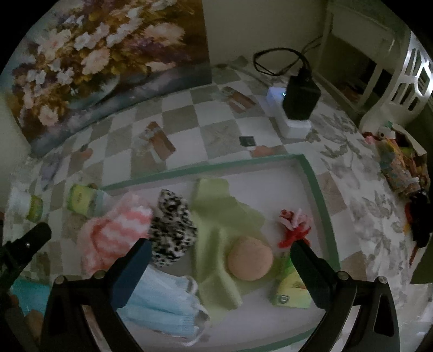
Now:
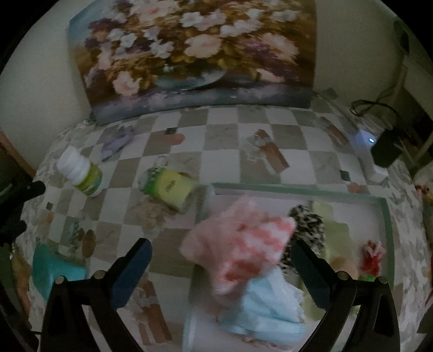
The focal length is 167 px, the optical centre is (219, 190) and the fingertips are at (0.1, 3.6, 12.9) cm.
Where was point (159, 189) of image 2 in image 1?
[73, 203]
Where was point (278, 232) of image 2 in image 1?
[128, 222]
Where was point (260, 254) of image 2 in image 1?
[124, 245]
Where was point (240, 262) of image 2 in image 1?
[112, 254]
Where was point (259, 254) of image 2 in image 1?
[123, 245]
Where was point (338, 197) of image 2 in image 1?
[230, 168]
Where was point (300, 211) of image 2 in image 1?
[161, 196]
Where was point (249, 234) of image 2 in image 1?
[107, 228]
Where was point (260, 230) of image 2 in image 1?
[114, 222]
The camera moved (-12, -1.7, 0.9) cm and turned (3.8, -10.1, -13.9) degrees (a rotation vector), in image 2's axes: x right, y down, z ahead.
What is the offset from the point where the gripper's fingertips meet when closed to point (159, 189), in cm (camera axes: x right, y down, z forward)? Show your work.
Same point in image 1: (73, 203)
Lens distortion: too large to triangulate
Depth ≈ 22.9 cm
Right of the camera ≈ -8.6 cm
Down from the camera ≈ -0.2 cm
From the fingertips = (right, down, depth) - fingertips = (-8.6, -0.2, 22.9) - (0.1, 3.6, 12.9) = (-8.7, -3.8, 10.0) cm
Would closing now pinch that exact spot? no
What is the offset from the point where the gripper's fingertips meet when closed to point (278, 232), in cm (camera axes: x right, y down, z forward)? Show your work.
Same point in image 1: (128, 222)
Lens distortion: too large to triangulate
Depth ≈ 14.3 cm
Right of the camera ≈ 5.5 cm
Down from the camera ≈ 3.8 cm
From the fingertips = (right, down, depth) - fingertips = (5.5, 3.8, 14.3) - (0.1, 3.6, 12.9) = (5.4, 0.2, 1.4) cm
Would closing now pinch that exact spot? no
